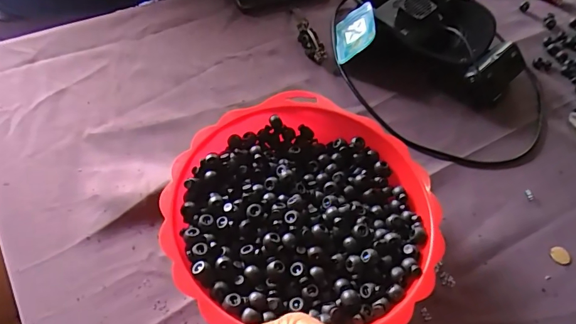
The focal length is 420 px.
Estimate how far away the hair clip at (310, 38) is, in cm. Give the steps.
Edge pixels: (298, 22), (322, 62)
Real span ≈ 6.6 cm
Span in pixels = sqrt((322 - 298)^2 + (62 - 22)^2) = 47 px
Depth = focal length * real span / span in pixels = 420 * 6.6 / 47 = 59.0 cm
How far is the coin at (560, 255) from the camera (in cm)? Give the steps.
Edge pixels: (549, 255), (570, 255)
Real span ≈ 2.3 cm
Span in pixels = 570 - 549 = 21 px
Depth = focal length * real span / span in pixels = 420 * 2.3 / 21 = 46.0 cm
